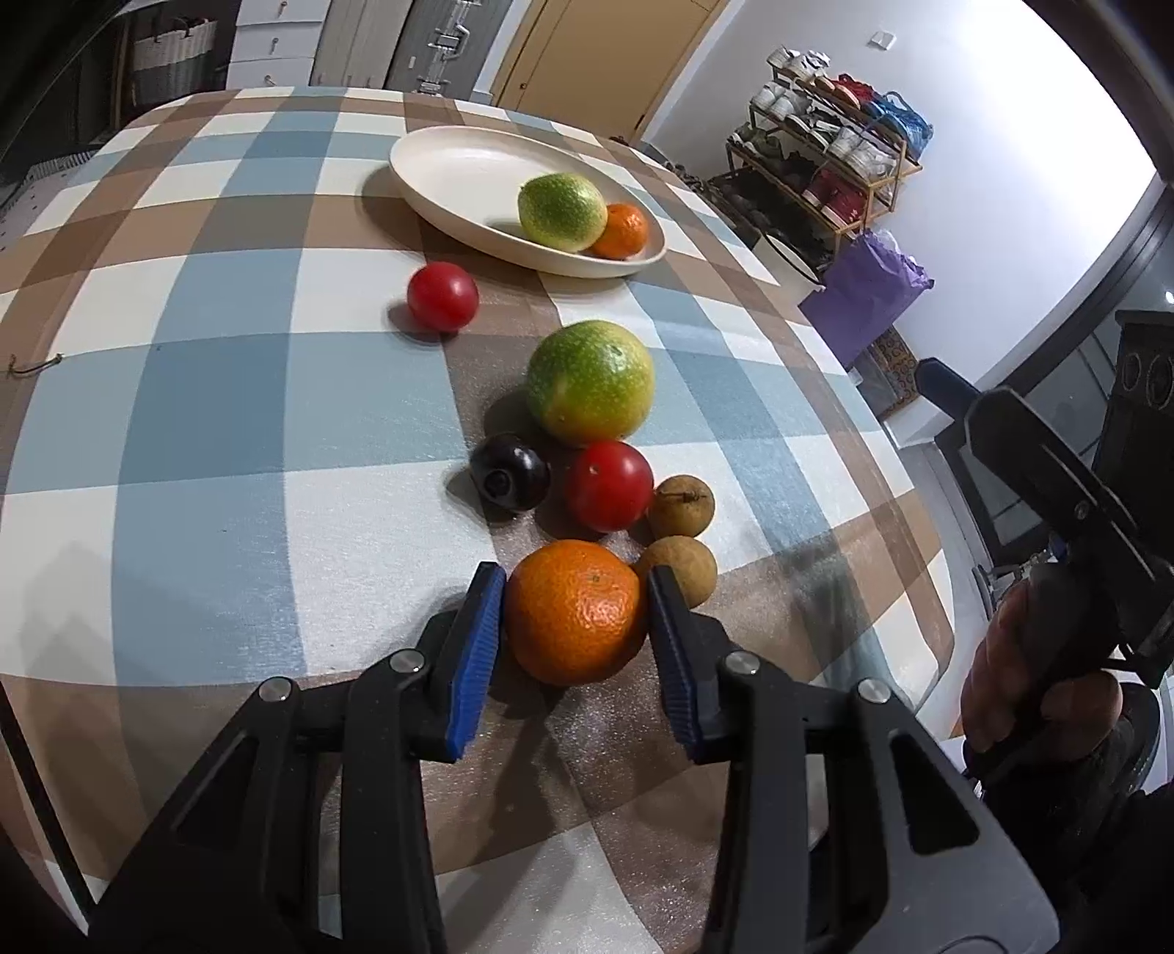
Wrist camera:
Q: Does the green fruit at 588,376 fit in 60mm of space side to side? Answer yes or no.
A: yes
Q: What is the true 3D distance from the purple bag at 870,282 to the cream plate at 462,177? A rough figure will do.
A: approx. 1323mm
Q: How far does the camera sit from the green fruit at 588,376? A rough figure will do.
A: approx. 146mm
Q: I'm trying to figure out if the small orange at 572,597 or the purple bag at 870,282 is closer to the camera. Which?
A: the small orange
